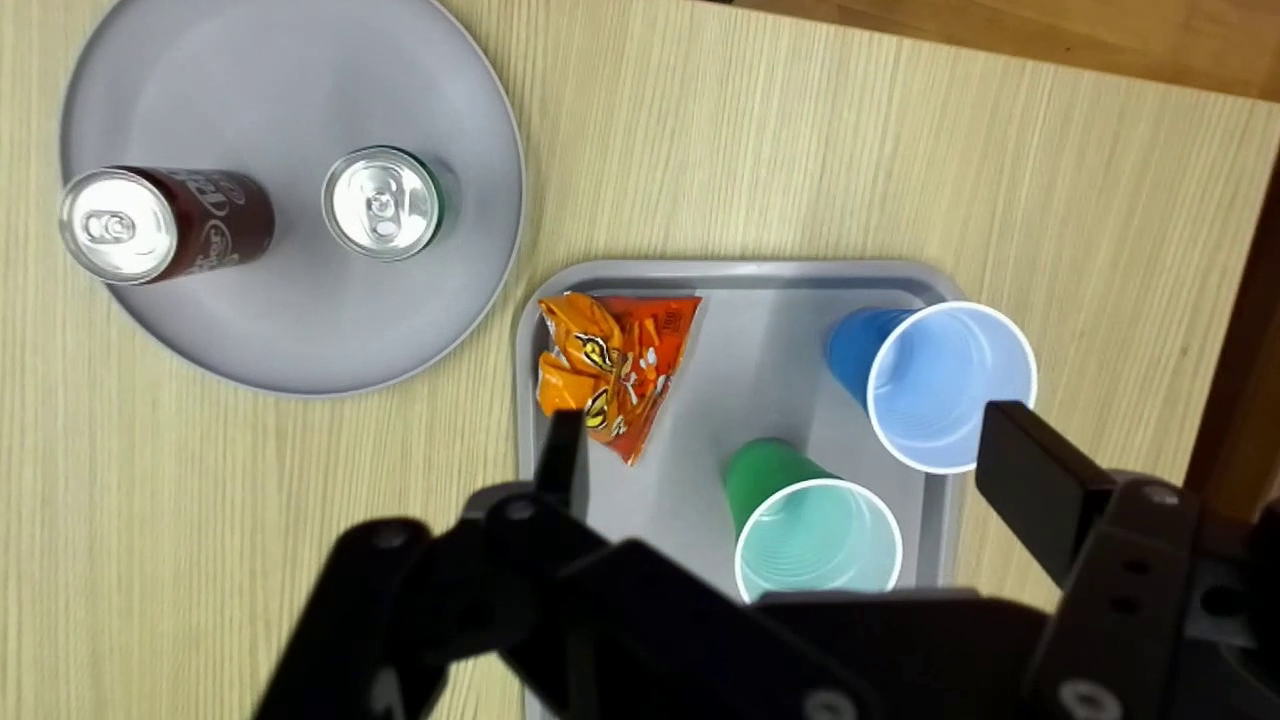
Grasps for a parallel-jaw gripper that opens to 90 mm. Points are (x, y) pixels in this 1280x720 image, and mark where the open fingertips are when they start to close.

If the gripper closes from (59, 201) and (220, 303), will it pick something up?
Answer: Yes

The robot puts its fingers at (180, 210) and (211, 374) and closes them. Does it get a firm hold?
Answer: No

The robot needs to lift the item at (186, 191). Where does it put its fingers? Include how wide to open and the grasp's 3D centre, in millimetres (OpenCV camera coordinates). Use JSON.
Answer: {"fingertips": [[145, 147], [172, 299]], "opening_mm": 77, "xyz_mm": [-248, -64, 372]}

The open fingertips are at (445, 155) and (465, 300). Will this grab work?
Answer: No

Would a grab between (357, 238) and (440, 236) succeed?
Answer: No

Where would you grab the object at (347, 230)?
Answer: [[392, 126], [401, 276]]

